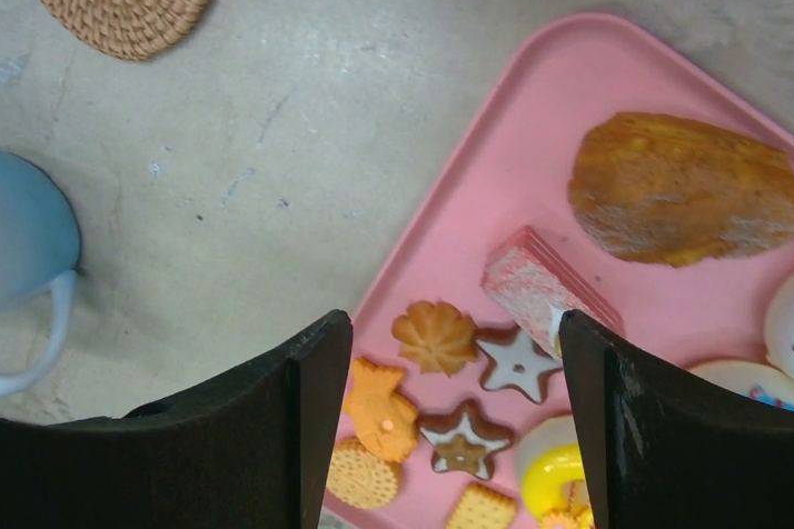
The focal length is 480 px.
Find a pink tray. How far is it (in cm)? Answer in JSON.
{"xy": [591, 70], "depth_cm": 19.5}
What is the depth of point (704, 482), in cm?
6.3
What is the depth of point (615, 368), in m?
0.099
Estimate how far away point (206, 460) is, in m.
0.064
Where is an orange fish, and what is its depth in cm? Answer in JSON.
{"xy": [384, 412], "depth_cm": 25.8}
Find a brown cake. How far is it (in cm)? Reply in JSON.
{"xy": [688, 195], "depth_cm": 18.3}
